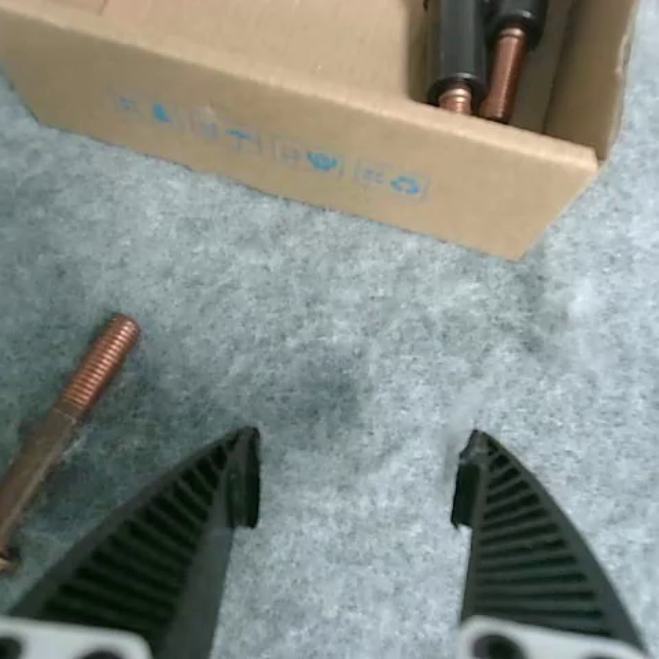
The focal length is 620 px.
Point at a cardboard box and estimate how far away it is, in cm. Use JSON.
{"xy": [286, 96], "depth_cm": 14.0}
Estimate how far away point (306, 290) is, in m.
0.18
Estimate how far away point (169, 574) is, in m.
0.09
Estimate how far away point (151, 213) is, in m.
0.18
